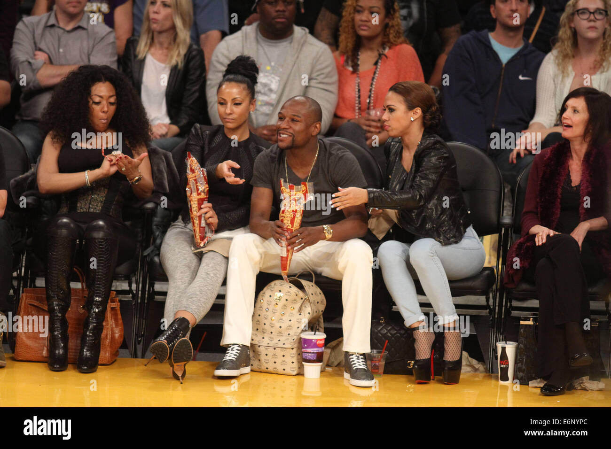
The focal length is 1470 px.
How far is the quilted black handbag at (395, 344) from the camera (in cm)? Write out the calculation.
Edge pixels: (393, 319), (393, 374)
Real size ≈ 26.9 cm
Size in pixels = 374 − 319 = 55 px
Depth = focal length × real size / size in pixels = 1470 × 26.9 / 55 = 719.0 cm
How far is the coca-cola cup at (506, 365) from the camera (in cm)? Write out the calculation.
Edge pixels: (506, 341), (506, 383)
Real size ≈ 19.9 cm
Size in pixels = 383 − 341 = 42 px
Depth = focal length × real size / size in pixels = 1470 × 19.9 / 42 = 696.5 cm
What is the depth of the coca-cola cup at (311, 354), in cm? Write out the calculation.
Edge pixels: (313, 331), (310, 378)
Real size ≈ 22.1 cm
Size in pixels = √((313 − 310)² + (378 − 331)²) = 47 px
Depth = focal length × real size / size in pixels = 1470 × 22.1 / 47 = 691.2 cm
